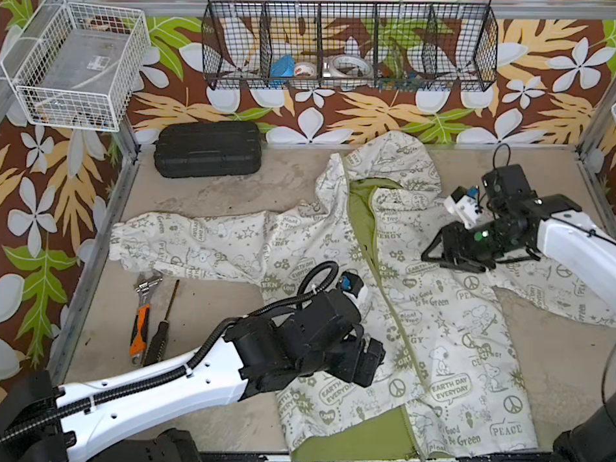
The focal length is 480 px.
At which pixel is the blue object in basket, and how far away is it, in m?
(285, 67), 0.944 m
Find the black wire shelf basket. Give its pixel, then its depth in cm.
(281, 36), 97.7 cm
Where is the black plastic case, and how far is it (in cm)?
(182, 149), 116.1 cm
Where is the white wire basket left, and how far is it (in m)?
(82, 67), 0.873 m
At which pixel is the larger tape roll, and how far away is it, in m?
(348, 66), 1.002 m
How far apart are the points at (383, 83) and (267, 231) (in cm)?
39.6
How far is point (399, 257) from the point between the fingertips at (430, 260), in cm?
15.6
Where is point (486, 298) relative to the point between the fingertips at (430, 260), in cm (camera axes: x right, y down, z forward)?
12.8, 8.6, 7.7
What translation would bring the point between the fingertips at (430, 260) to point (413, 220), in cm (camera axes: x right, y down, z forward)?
0.3, -6.2, 19.9
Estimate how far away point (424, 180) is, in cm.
112.1
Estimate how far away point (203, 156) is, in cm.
112.8
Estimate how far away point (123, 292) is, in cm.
98.3
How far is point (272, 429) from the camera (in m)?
0.81
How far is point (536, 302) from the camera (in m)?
0.95
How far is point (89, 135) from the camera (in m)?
1.07
